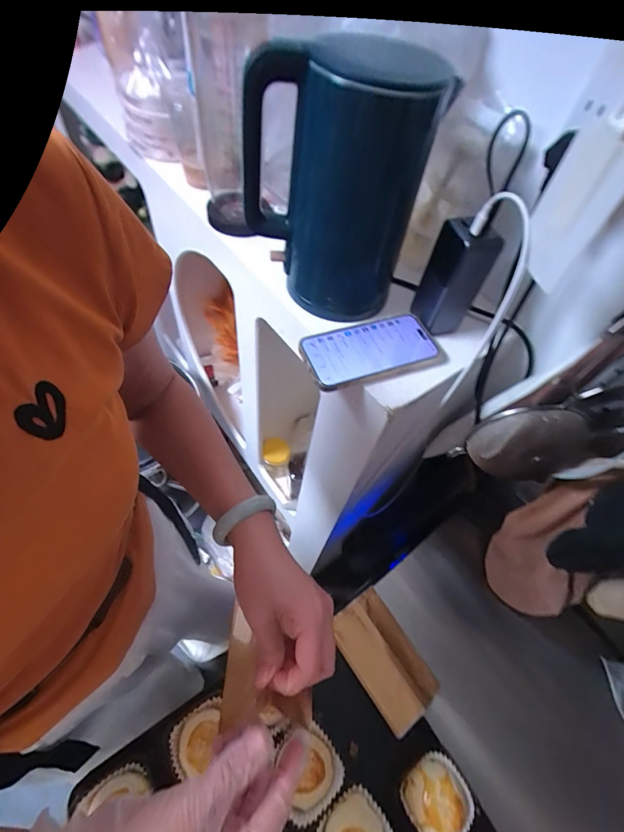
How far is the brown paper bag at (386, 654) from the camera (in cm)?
47.1
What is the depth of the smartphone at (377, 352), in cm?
45.9
